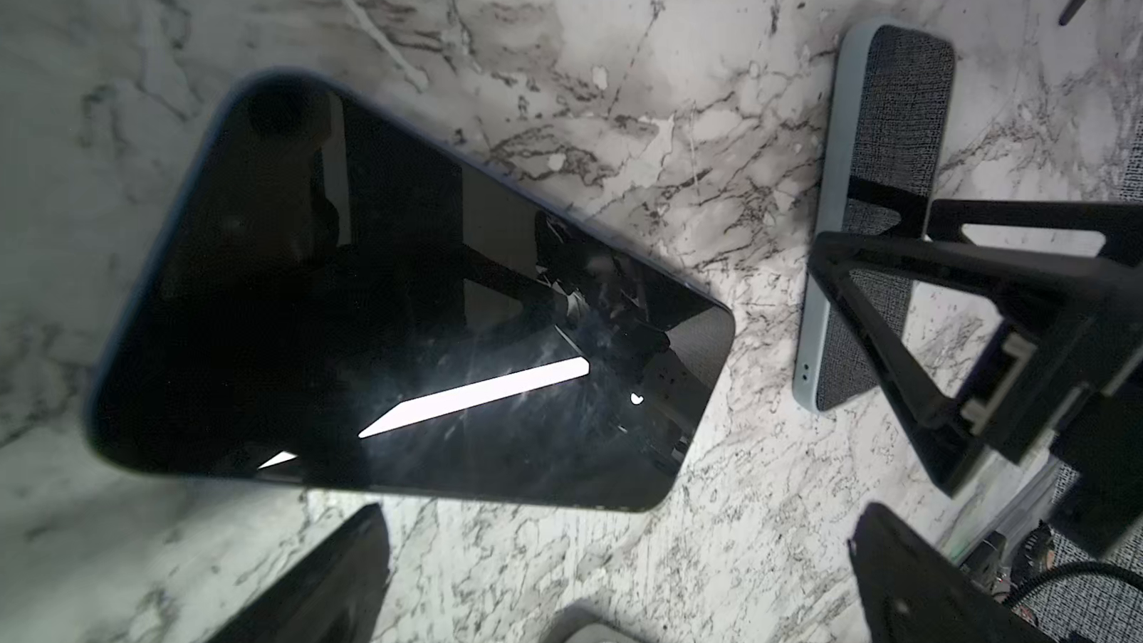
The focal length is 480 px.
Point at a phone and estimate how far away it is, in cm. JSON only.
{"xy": [382, 327], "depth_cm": 9.8}
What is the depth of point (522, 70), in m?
0.113
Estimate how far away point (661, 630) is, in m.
0.190
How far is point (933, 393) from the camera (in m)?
0.145
